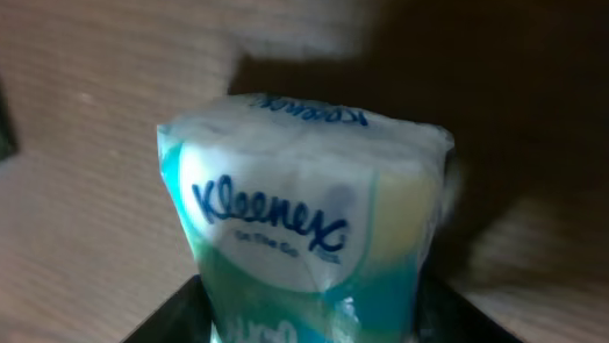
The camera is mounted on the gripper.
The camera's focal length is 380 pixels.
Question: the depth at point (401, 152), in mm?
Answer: About 61 mm.

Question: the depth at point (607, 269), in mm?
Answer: About 76 mm.

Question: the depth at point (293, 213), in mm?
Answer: About 61 mm.

